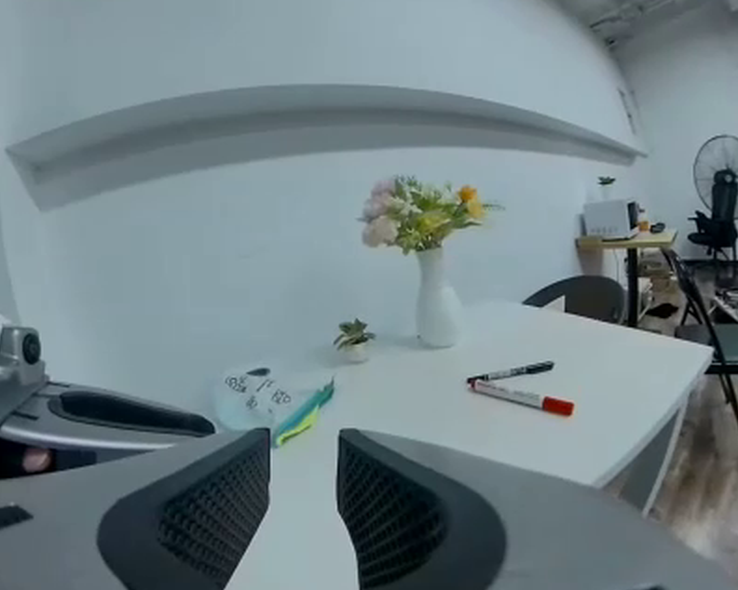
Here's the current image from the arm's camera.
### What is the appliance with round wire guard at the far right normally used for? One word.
Cooling

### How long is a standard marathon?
A standard marathon is about 42.2 kilometres long.

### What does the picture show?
A robot gripper faces a white table holding a vase of flowers, a small potted plant, two markers and a few other items, with chairs and a fan in the background.

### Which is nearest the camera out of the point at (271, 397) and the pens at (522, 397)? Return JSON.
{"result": "pens"}

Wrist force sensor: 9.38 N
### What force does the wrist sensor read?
The wrist force sensor reads 9.38 N.

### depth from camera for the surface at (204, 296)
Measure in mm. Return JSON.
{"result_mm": 709}

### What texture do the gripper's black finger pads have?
A raised grid-like texture

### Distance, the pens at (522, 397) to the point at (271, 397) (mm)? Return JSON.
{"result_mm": 366}

